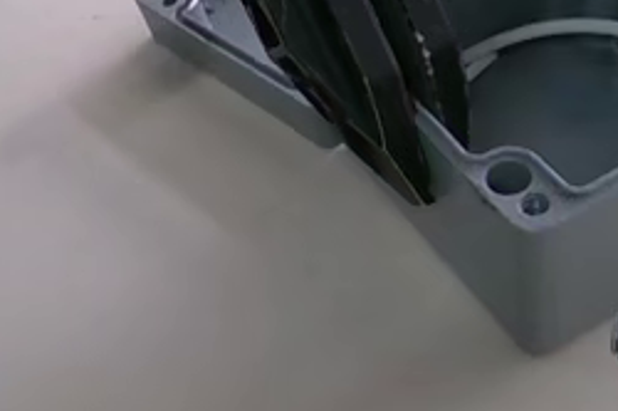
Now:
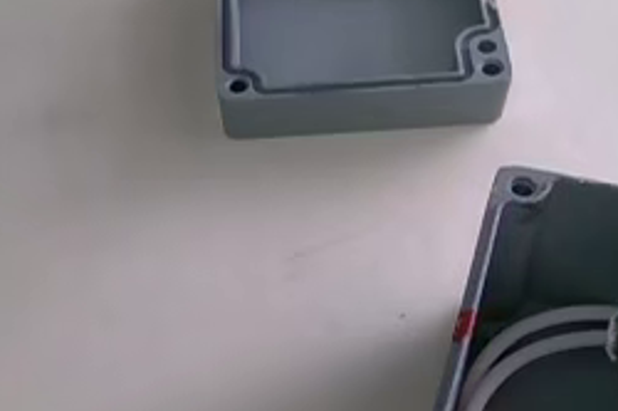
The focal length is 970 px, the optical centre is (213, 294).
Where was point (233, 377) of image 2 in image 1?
[222, 334]
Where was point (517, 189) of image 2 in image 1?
moved
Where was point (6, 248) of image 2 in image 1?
out of view
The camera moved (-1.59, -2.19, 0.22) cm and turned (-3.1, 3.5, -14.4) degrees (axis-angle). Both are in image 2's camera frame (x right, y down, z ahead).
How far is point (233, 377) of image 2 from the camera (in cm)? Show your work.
Same point in image 1: (222, 334)
Lens distortion: small
Without the rotation = (222, 334) rotated by (3.1, -3.5, 14.4) degrees = (160, 276)
Shift in y = 276 − 377 = -101 px
Pixels from centre = 276 − 294 = -18 px
Depth = (focal length × move down − pixels from centre × move ahead) / shift = (970 × (-2.19) − (-18) × 0.22) / (-101) = (-2124.3 − (-3.96)) / (-101) = -2120.34 / (-101) = 21.0 cm
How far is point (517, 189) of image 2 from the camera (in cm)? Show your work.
Same point in image 1: it moved, so can't triangulate
Depth by eye ≈ 17.9 cm
